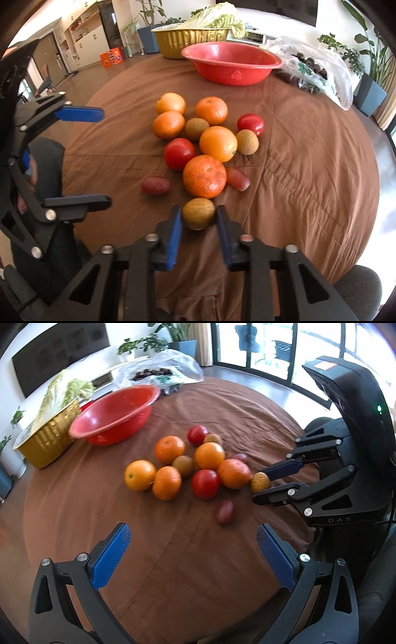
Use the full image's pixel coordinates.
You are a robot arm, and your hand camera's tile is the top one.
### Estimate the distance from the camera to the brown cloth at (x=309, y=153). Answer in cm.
Somewhere near 15.5 cm.

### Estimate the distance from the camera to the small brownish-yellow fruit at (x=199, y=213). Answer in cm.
Somewhere near 10.8 cm.

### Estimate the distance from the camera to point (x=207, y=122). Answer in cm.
Somewhere near 16.7 cm.

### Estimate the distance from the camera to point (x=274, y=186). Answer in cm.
Somewhere near 13.7 cm.

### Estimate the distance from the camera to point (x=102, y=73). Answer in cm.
Somewhere near 179.8 cm.

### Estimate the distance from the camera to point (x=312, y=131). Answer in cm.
Somewhere near 17.6 cm.

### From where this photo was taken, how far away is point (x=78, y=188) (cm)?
15.0 cm, roughly.

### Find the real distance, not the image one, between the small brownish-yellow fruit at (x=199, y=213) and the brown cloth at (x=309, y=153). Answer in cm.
Roughly 15.8 cm in a straight line.

